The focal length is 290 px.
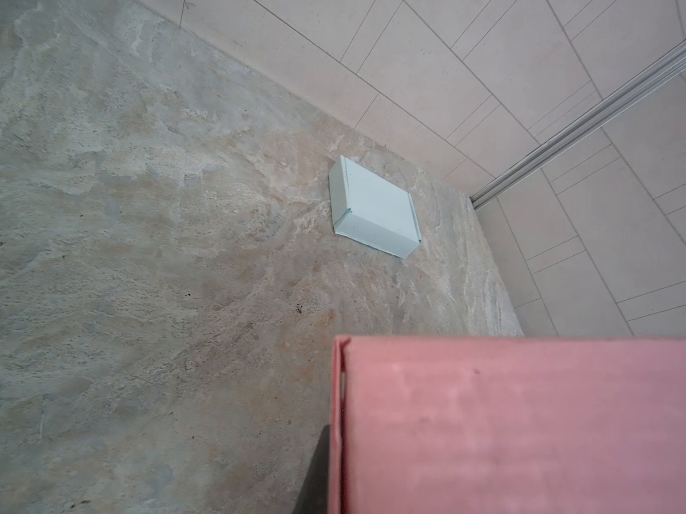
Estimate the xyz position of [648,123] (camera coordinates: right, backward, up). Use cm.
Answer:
(65.0, -62.5, 26.5)

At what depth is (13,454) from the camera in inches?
6.48

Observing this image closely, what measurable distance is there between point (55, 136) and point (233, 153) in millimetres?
163

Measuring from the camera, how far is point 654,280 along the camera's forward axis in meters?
0.562

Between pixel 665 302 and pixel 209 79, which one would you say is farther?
pixel 665 302

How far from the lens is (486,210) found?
87.2cm

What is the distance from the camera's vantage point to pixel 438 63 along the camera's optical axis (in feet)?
1.829

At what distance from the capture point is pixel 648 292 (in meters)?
0.565

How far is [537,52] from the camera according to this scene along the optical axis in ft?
1.861

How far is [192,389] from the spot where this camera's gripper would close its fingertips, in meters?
0.193

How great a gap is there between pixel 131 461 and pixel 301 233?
0.267 m

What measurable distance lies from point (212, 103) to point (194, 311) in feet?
0.912

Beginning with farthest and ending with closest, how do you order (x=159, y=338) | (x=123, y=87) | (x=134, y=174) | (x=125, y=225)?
(x=123, y=87) → (x=134, y=174) → (x=125, y=225) → (x=159, y=338)

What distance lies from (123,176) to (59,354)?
0.160 metres

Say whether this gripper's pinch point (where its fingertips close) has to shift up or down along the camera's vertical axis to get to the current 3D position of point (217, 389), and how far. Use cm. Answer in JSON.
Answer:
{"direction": "down", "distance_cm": 5.1}

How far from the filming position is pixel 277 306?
0.313 m

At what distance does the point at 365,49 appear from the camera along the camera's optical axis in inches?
20.52

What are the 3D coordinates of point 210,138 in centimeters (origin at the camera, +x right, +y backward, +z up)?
(-16.5, -36.8, 13.7)

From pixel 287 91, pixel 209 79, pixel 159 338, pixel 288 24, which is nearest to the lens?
pixel 159 338

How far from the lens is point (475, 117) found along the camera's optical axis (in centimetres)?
66.6

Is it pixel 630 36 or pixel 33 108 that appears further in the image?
pixel 630 36

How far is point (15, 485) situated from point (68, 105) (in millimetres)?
295

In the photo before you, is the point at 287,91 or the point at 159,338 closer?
the point at 159,338

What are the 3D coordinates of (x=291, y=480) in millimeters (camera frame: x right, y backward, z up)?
(-45, -243, -184)

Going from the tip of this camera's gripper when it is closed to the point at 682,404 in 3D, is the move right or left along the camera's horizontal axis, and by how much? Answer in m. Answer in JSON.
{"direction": "right", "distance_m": 0.063}

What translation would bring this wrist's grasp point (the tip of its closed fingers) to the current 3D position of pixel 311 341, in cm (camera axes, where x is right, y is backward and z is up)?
(-3.5, -22.8, -3.3)

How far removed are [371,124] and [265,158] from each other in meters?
0.319
